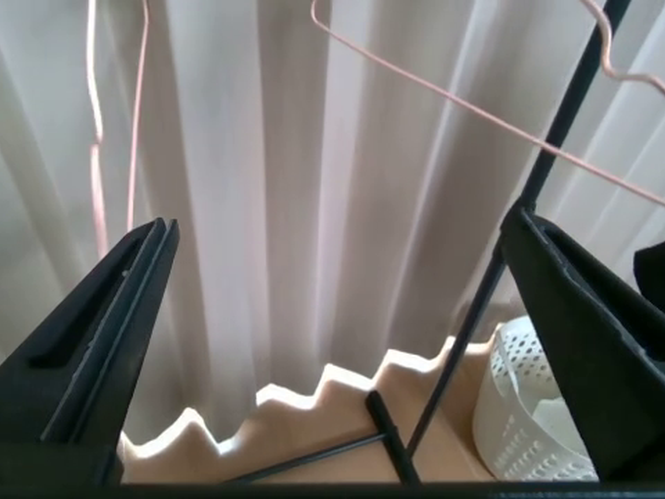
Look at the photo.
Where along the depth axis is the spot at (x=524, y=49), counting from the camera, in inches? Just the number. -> 30.0
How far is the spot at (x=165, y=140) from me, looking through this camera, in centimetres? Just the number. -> 59.6
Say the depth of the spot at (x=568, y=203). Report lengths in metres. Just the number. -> 1.085
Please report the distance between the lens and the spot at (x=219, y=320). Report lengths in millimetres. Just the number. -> 834
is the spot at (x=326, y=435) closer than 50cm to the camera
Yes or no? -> no
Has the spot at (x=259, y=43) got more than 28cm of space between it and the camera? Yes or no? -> yes
